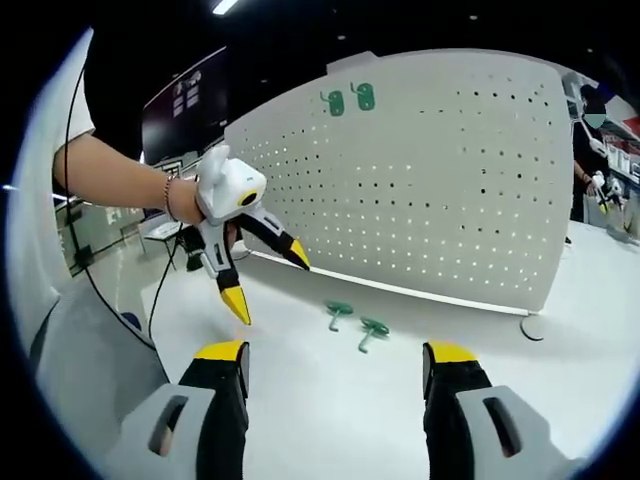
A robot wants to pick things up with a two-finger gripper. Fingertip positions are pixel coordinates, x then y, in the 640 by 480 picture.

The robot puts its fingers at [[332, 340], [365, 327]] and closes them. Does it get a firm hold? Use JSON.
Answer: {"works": false, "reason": "finger_hits_object"}

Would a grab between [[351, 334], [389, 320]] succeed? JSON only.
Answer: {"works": true}

